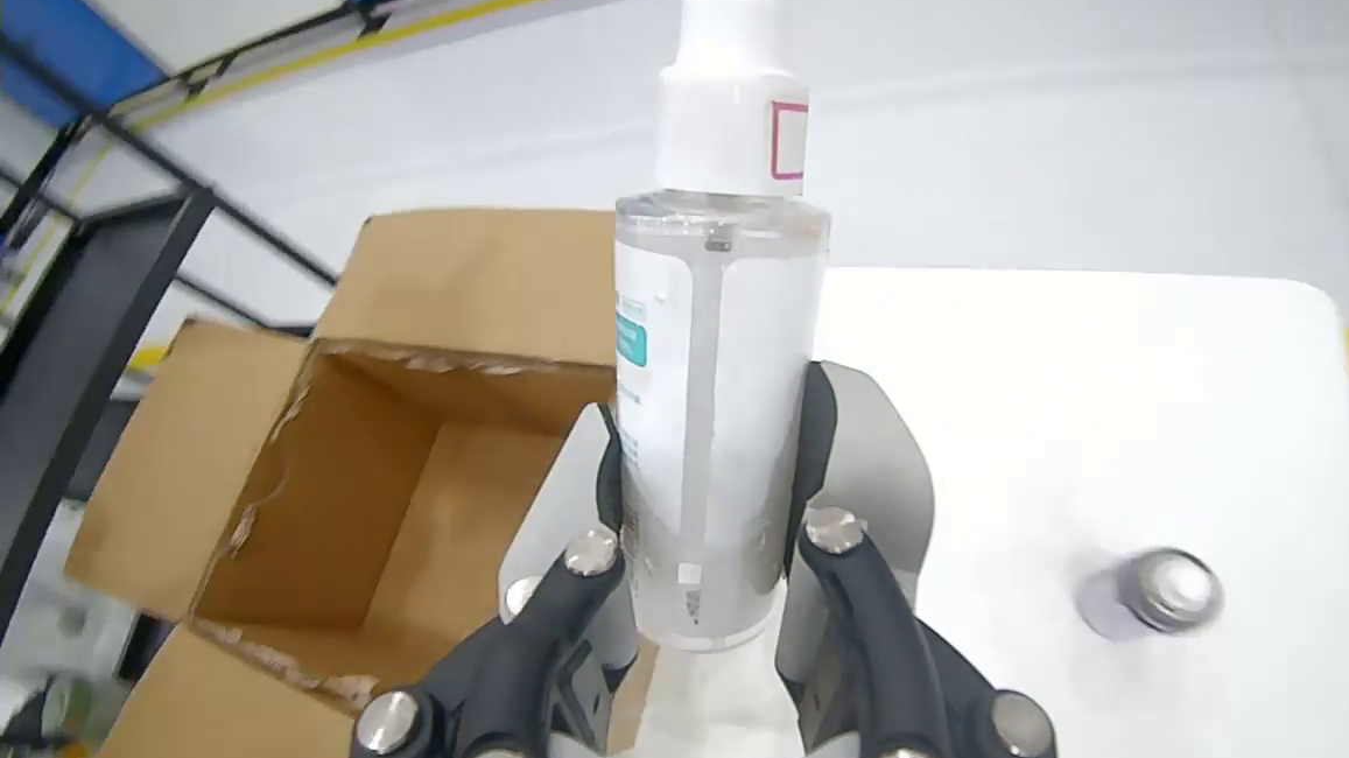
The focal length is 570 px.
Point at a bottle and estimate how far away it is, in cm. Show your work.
Location: (711, 376)
Endpoints: (616, 263), (822, 270)
Size in the image = √((822 - 616)² + (270 - 263)²) = 206 px
Physical size ≈ 3.6 cm
Distance from the camera = focal length · physical size / size in the image = 570 · 3.6 / 206 = 10.0 cm
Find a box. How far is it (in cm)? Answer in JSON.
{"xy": [339, 481], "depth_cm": 48.1}
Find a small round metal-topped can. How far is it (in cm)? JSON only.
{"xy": [1149, 594], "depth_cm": 28.7}
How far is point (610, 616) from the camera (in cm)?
8.5
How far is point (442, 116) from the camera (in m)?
1.937
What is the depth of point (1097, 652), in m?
0.355
